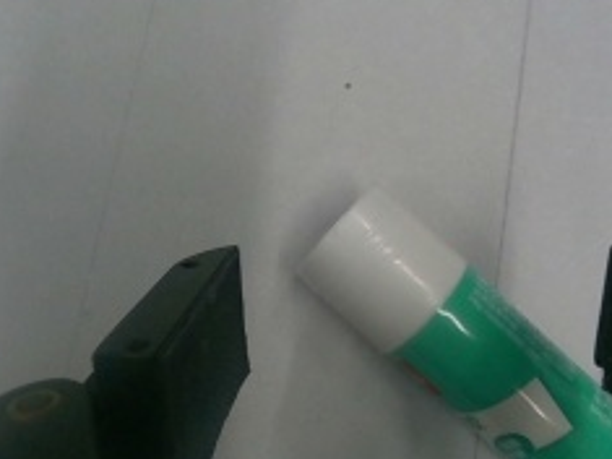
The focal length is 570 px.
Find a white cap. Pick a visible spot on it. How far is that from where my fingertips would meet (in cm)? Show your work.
Where the fingertips would meet: pixel (416, 285), depth ≈ 11.2 cm
White cap: pixel (381, 269), depth ≈ 10.9 cm
Forward = object depth - fingertip depth = 10.9 - 11.2 = -0.3 cm
Right of the fingertips ≈ -0.7 cm
Down from the fingertips ≈ -0.3 cm
Straight-line distance = sqrt(forward^2 + right^2 + down^2) = sqrt((-0.3)^2 + (-0.7)^2 + (-0.3)^2) = 0.8 cm
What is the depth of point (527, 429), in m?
0.110
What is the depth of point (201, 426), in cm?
7.5
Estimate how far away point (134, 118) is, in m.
0.128
